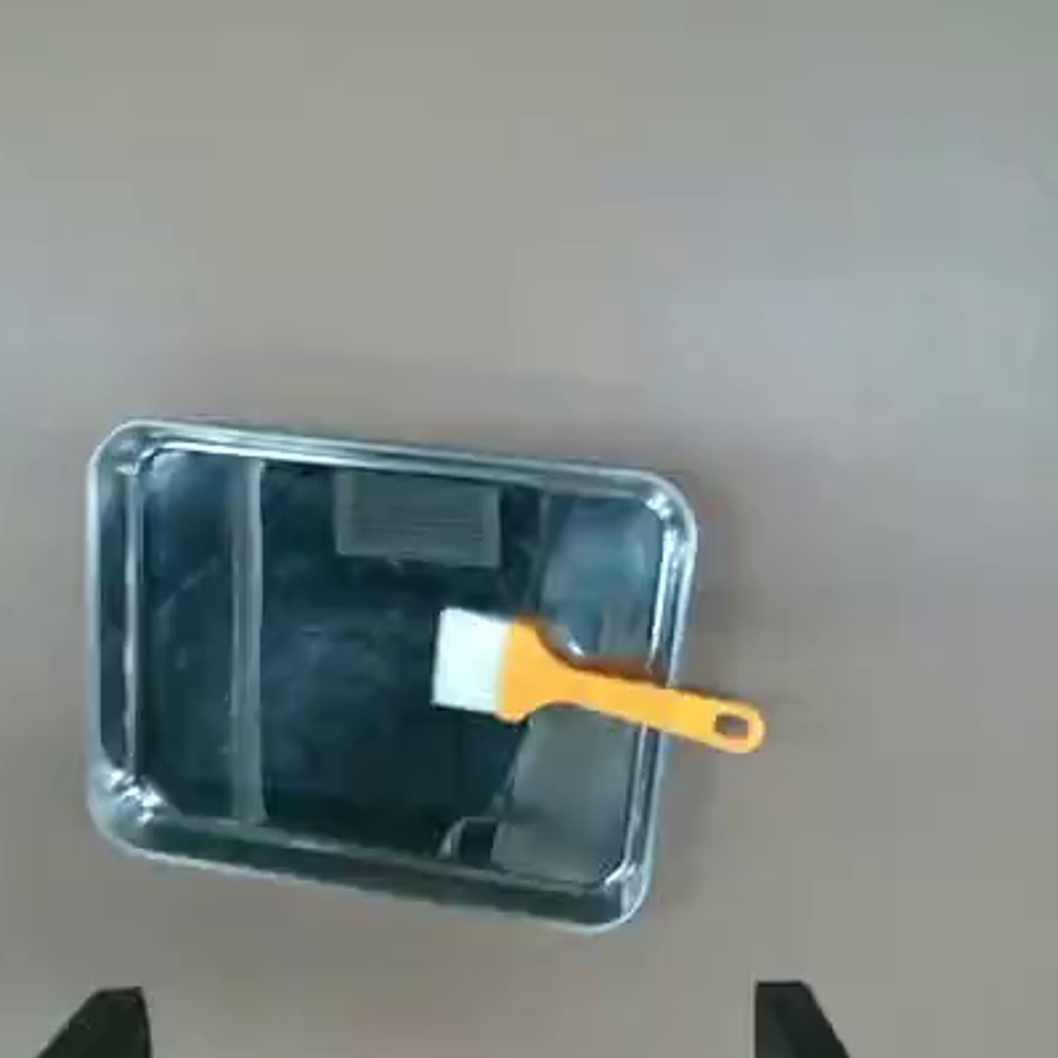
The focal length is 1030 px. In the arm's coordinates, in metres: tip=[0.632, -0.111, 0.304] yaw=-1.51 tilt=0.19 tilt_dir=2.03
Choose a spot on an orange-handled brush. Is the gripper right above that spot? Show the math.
Orange-handled brush: pixel (494, 666)
Going straight down, the gripper lands at: (622, 626)
Error right in the image ≈ -0.056 m
Error up in the image ≈ -0.020 m
Image right, in the arm's axes = (cos(yaw), sin(yaw)) = (cos(-1.51), sin(-1.51)) = (0.061, -0.998)
Image up, in the arm's axes = (-sin(yaw), cos(yaw)) = (0.998, 0.061)
Move = error right × image right + error up × image up = -0.056 × (0.061, -0.998) + (-0.020) × (0.998, 0.061) = (-0.023, 0.055) m
Goal = tip + move = (0.632, -0.111) + (-0.023, 0.055) = (0.609, -0.056) m
Distance to move = √((-0.023)² + 0.055²) = 0.060 m
Lined up (within 0.02 m)? 0.060 ≥ 0.02, so no
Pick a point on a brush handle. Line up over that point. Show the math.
Brush handle: pixel (730, 725)
Going straight down, the gripper lands at: (622, 626)
Error right in the image ≈ 0.048 m
Error up in the image ≈ -0.042 m
Image right, in the arm's axes = (cos(yaw), sin(yaw)) = (cos(-1.51), sin(-1.51)) = (0.061, -0.998)
Image up, in the arm's axes = (-sin(yaw), cos(yaw)) = (0.998, 0.061)
Move = error right × image right + error up × image up = 0.048 × (0.061, -0.998) + (-0.042) × (0.998, 0.061) = (-0.039, -0.050) m
Goal = tip + move = (0.632, -0.111) + (-0.039, -0.050) = (0.593, -0.161) m
Distance to move = √((-0.039)² + (-0.050)²) = 0.063 m
Lined up before the move (within 0.02 m)? 0.063 ≥ 0.02, so no
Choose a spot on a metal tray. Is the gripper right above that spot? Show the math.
Metal tray: pixel (277, 574)
Going straight down, the gripper lands at: (622, 626)
Error right in the image ≈ -0.156 m
Error up in the image ≈ 0.022 m
Image right, in the arm's axes = (cos(yaw), sin(yaw)) = (cos(-1.51), sin(-1.51)) = (0.061, -0.998)
Image up, in the arm's axes = (-sin(yaw), cos(yaw)) = (0.998, 0.061)
Move = error right × image right + error up × image up = -0.156 × (0.061, -0.998) + 0.022 × (0.998, 0.061) = (0.012, 0.157) m
Goal = tip + move = (0.632, -0.111) + (0.012, 0.157) = (0.644, 0.046) m
Distance to move = √(0.012² + 0.157²) = 0.157 m
Lined up (within 0.02 m)? 0.157 ≥ 0.02, so no
